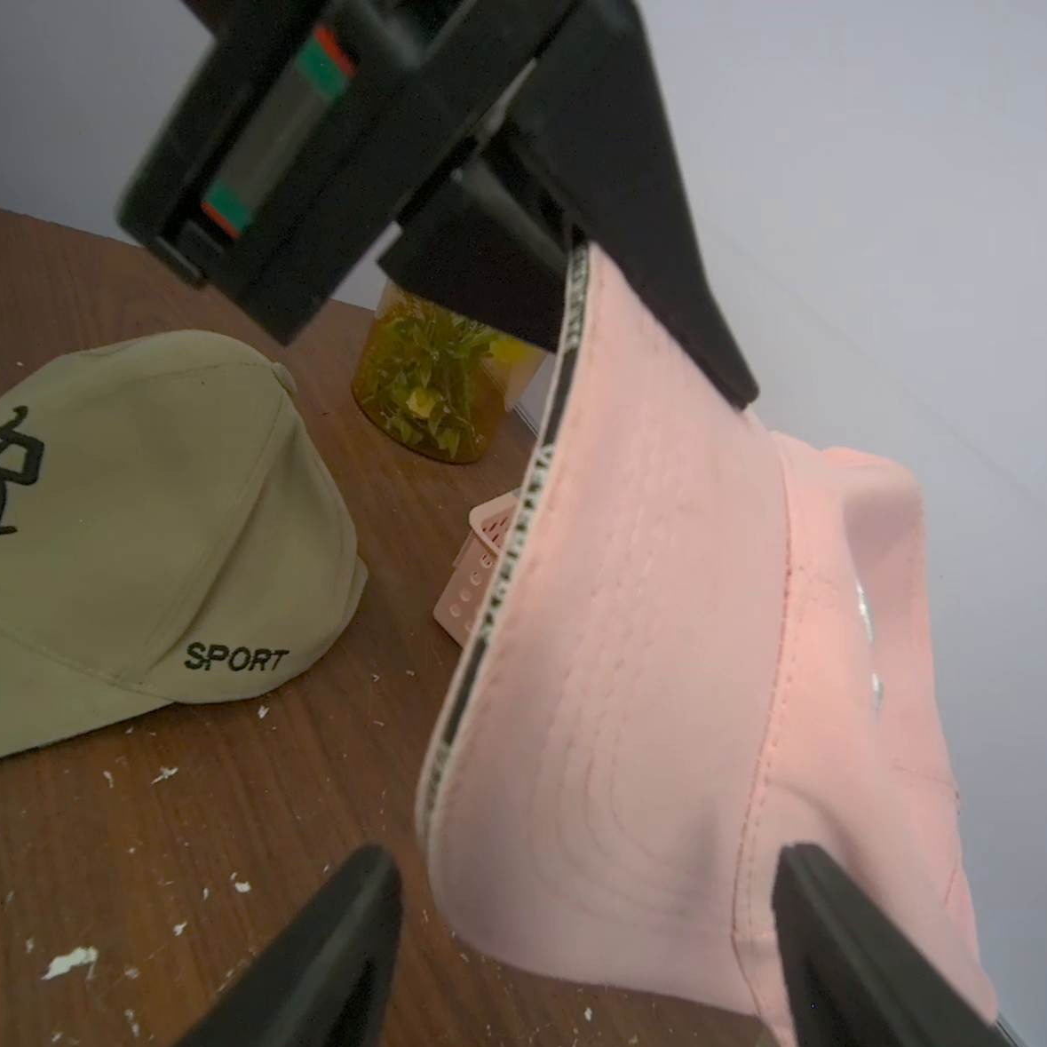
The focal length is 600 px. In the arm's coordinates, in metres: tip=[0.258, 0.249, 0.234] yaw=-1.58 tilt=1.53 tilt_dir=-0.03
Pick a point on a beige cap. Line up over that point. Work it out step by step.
Beige cap: at (32, 552)
Where the gripper would land: below the image
Offset right in the image: about -0.169 m
Offset up in the image: about 0.155 m
Image right, in the arm's axes = (cos(yaw), sin(yaw)) = (cos(-1.58), sin(-1.58)) = (-0.009, -1.000)
Image up, in the arm's axes = (-sin(yaw), cos(yaw)) = (1.000, -0.009)
Move = offset right * image right + offset up * image up = -0.169 * (-0.009, -1.000) + 0.155 * (1.000, -0.009) = (0.157, 0.168) m
New position = tip + move = (0.258, 0.249) + (0.157, 0.168) = (0.415, 0.417) m
Length of the move = sqrt(0.157^2 + 0.168^2) = 0.230 m
Already lined up (within 0.02 m)? 0.230 >= 0.02, so no
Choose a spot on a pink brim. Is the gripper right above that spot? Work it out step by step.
Pink brim: at (658, 647)
Where the gripper would land: below the image
Offset right in the image: about 0.001 m
Offset up in the image: about 0.024 m
Image right, in the arm's axes = (cos(yaw), sin(yaw)) = (cos(-1.58), sin(-1.58)) = (-0.009, -1.000)
Image up, in the arm's axes = (-sin(yaw), cos(yaw)) = (1.000, -0.009)
Move = offset right * image right + offset up * image up = 0.001 * (-0.009, -1.000) + 0.024 * (1.000, -0.009) = (0.024, -0.001) m
New position = tip + move = (0.258, 0.249) + (0.024, -0.001) = (0.282, 0.248) m
Length of the move = sqrt(0.024^2 + (-0.001)^2) = 0.024 m
Lined up (within 0.02 m)? 0.024 >= 0.02, so no
